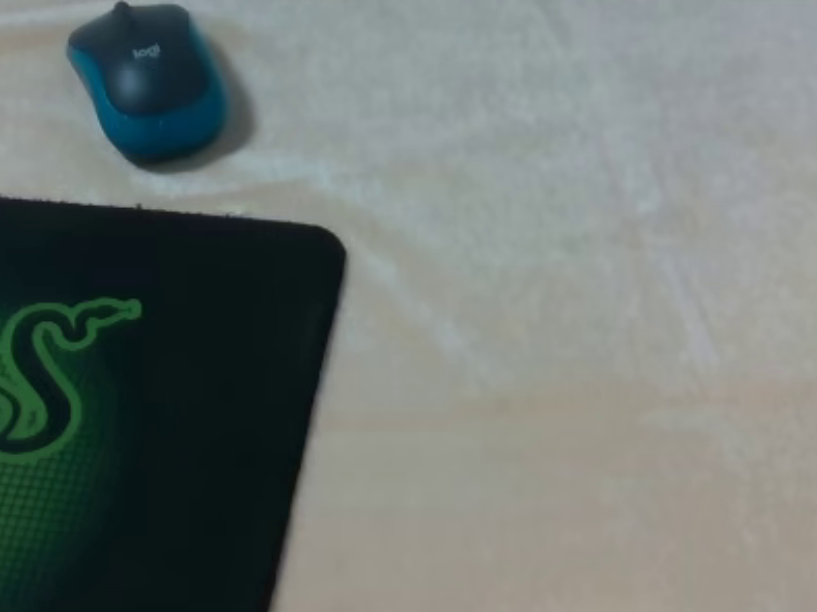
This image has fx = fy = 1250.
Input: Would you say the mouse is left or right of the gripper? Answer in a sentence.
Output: With the gripper as reference, the mouse sits to the left.
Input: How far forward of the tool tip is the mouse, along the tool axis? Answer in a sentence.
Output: Projected onto the approach axis, the distance from the fingertips to the mouse comes to 40.2 cm.
